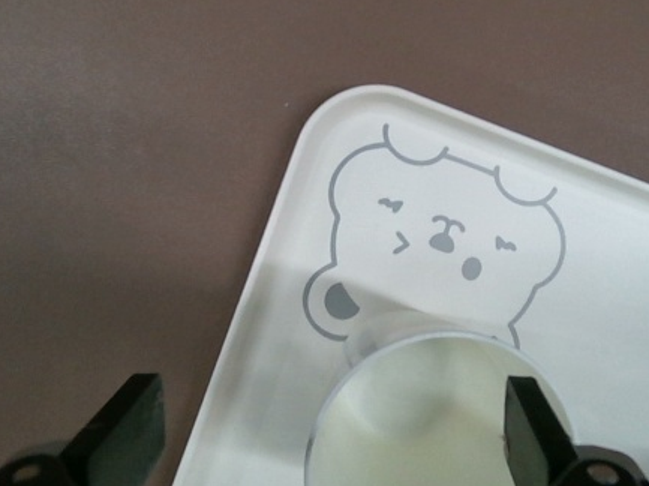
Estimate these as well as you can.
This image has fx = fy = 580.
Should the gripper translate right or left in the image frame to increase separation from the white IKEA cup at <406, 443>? left
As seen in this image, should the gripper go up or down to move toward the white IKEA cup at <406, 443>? down
